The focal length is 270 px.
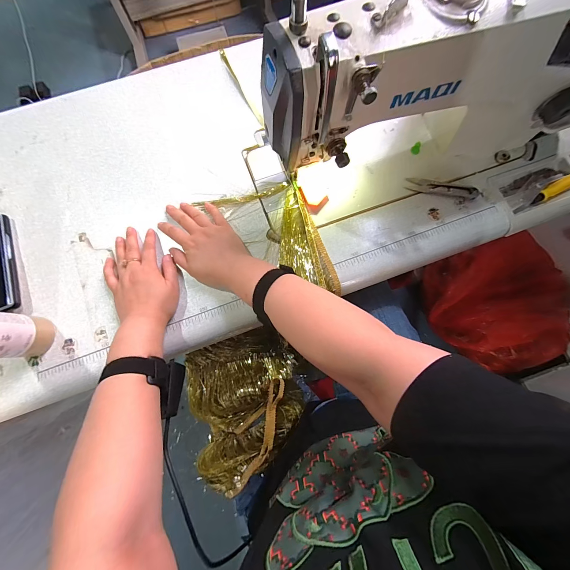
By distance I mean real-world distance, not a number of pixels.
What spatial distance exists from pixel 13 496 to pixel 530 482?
719 mm

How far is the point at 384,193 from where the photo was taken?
0.457 m

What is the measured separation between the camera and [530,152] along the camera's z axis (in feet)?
1.543

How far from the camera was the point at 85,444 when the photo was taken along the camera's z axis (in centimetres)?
25.0

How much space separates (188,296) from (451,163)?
1.664 feet

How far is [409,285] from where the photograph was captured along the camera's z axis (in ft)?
3.695

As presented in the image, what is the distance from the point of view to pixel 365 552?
183mm

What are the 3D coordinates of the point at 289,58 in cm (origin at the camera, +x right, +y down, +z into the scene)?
(0.4, -20.2, 23.8)

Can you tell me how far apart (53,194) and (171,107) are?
257 mm

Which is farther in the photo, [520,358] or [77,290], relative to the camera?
[520,358]

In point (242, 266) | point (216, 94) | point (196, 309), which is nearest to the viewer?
point (242, 266)

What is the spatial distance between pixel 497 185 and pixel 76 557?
0.700 metres

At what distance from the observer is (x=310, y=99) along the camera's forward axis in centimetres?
26.1

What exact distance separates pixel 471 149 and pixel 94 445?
655 millimetres

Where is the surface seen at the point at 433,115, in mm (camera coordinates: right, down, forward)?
(252, -288, 454)

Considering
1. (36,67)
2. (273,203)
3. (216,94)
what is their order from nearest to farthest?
(273,203) < (216,94) < (36,67)

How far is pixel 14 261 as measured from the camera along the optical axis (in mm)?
422

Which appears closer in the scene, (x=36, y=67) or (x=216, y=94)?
(x=216, y=94)

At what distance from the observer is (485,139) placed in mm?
437

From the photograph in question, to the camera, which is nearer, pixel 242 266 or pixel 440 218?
pixel 242 266

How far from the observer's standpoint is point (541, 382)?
3.546 feet

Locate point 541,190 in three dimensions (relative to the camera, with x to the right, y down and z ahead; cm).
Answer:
(43.7, -16.1, 45.6)

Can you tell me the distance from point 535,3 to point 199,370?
622 millimetres
